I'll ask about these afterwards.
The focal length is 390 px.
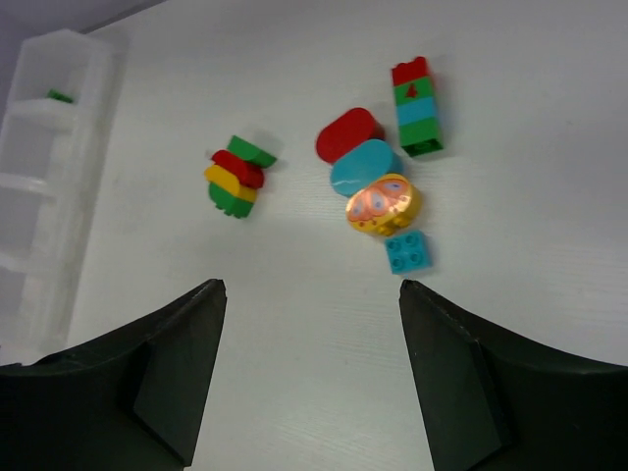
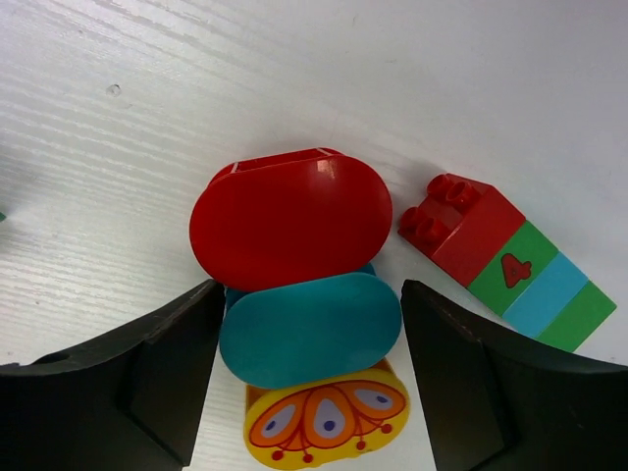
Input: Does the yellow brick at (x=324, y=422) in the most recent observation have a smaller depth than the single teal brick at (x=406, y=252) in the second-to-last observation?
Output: yes
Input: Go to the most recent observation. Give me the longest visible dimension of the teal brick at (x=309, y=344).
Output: approx. 2.4 in
